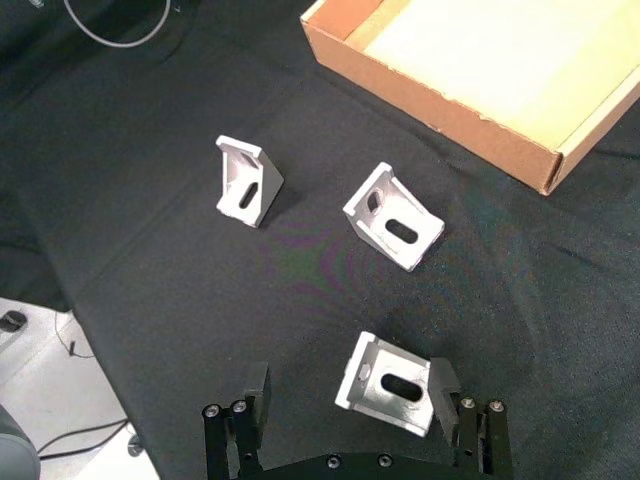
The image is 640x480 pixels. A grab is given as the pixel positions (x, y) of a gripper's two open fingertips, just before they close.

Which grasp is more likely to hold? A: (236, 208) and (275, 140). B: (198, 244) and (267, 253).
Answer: A

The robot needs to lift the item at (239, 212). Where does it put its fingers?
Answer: [[232, 223], [277, 145]]

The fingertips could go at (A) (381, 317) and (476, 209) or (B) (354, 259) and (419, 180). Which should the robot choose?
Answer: B

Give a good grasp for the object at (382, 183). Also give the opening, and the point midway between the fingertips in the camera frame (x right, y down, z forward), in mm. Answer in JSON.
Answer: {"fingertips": [[340, 272], [433, 168]], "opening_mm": 83, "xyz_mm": [40, -13, 232]}

